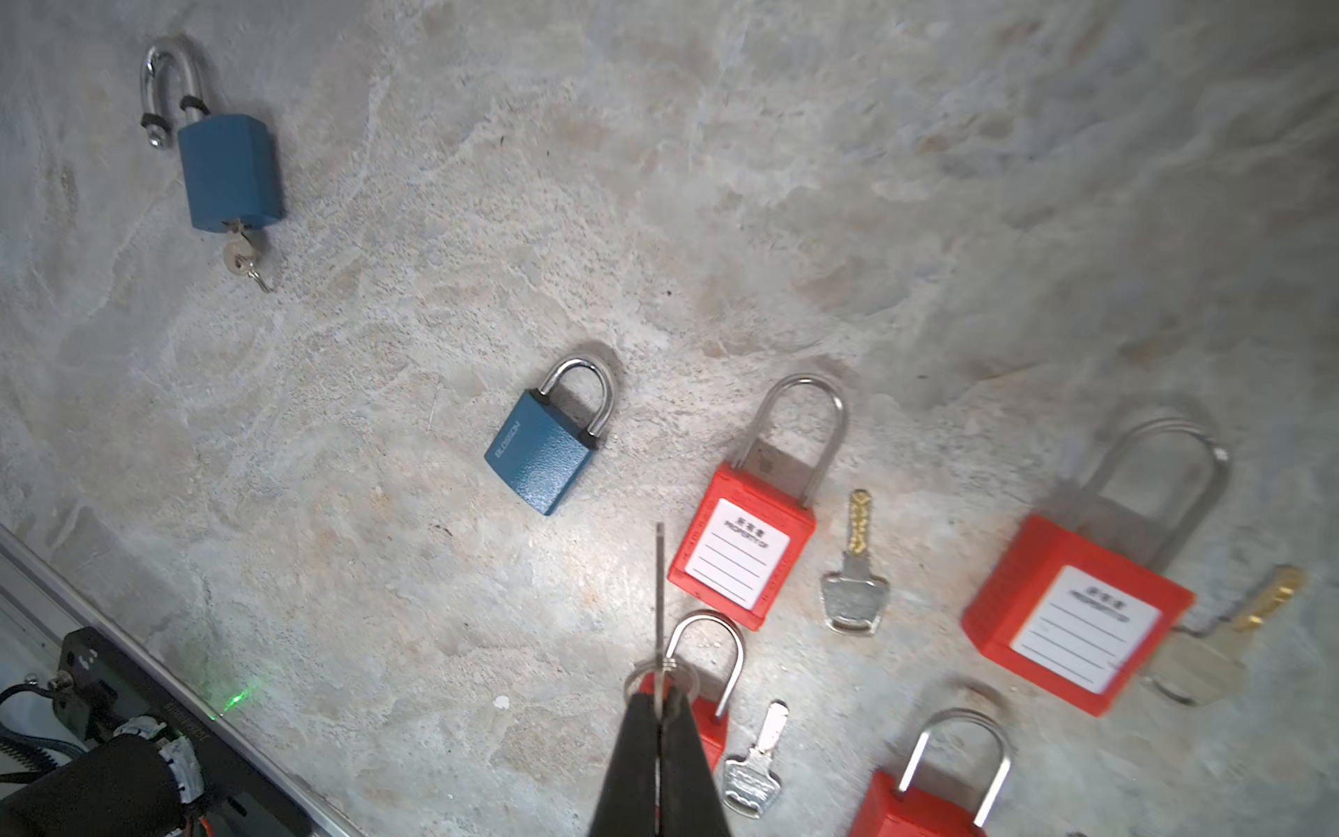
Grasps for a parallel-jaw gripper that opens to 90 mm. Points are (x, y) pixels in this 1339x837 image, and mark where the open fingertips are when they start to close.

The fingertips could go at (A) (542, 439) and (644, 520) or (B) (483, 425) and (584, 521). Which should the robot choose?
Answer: B

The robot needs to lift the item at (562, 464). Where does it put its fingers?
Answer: [[513, 377], [619, 472]]

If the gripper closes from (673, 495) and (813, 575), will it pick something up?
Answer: Yes

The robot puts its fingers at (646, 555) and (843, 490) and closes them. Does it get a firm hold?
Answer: Yes

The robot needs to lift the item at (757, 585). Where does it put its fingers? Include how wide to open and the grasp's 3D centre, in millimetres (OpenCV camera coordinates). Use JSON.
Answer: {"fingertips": [[680, 480], [822, 560]], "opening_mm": 60, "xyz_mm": [40, 25, 181]}

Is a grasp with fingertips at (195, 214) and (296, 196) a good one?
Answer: Yes

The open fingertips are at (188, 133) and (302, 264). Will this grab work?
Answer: No

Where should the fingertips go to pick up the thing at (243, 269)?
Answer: [[222, 286], [268, 100]]

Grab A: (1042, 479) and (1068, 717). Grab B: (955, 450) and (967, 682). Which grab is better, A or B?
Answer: A

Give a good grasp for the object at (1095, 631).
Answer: [[933, 526], [1180, 686]]

